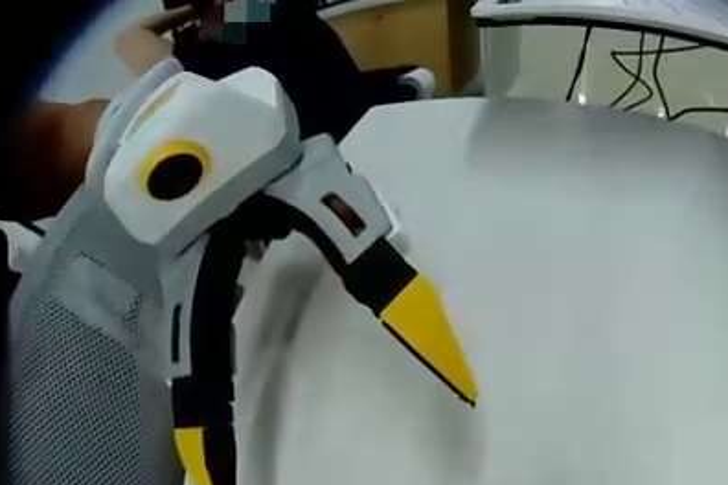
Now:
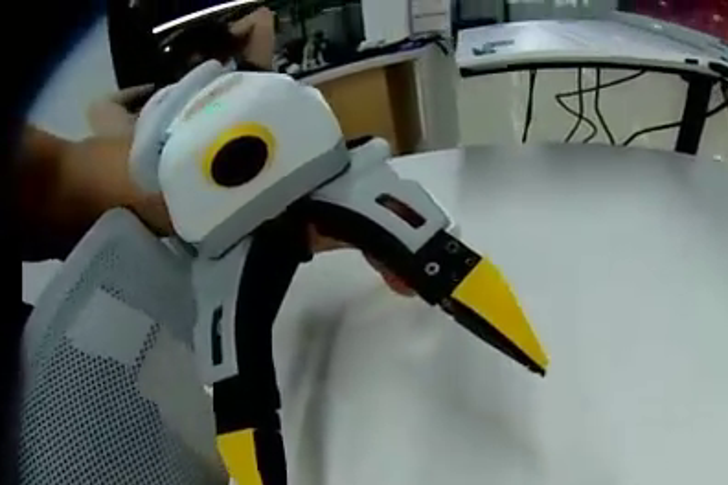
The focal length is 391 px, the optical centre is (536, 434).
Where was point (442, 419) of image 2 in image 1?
[390, 413]
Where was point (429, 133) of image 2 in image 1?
[487, 65]
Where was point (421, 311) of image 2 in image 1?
hidden
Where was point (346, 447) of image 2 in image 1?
[298, 425]
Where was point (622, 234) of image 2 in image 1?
[638, 223]
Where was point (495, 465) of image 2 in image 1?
[433, 473]
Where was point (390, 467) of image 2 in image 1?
[334, 455]
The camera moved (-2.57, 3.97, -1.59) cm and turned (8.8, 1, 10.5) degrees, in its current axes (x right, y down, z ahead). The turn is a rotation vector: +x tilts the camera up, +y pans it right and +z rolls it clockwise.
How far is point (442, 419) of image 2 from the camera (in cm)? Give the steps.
Same point in image 1: (390, 413)
Lens distortion: too large to triangulate
Depth by eye ≈ 20.3 cm
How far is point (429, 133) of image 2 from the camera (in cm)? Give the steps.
Same point in image 1: (487, 65)
Lens distortion: too large to triangulate
Depth by eye ≈ 174.9 cm
